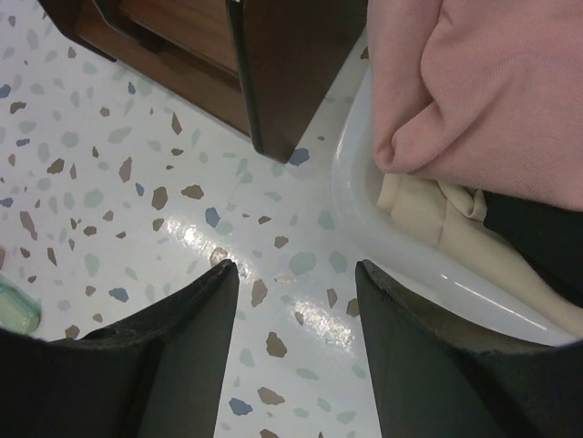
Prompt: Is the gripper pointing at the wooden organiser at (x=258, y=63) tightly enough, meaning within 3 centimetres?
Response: Nope

